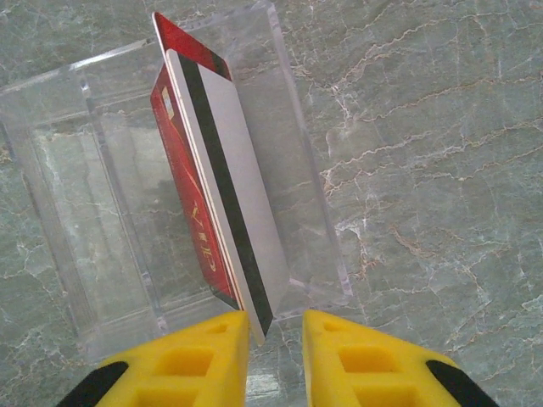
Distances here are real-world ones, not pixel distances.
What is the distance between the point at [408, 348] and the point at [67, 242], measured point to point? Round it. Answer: Approximately 16 centimeters.
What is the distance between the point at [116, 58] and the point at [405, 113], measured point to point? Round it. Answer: Approximately 15 centimeters.
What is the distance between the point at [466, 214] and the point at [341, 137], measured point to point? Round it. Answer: Approximately 8 centimeters.
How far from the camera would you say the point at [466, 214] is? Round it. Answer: It's about 18 centimeters away.
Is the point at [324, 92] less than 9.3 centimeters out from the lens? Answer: no
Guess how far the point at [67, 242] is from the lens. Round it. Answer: 16 centimeters or so.
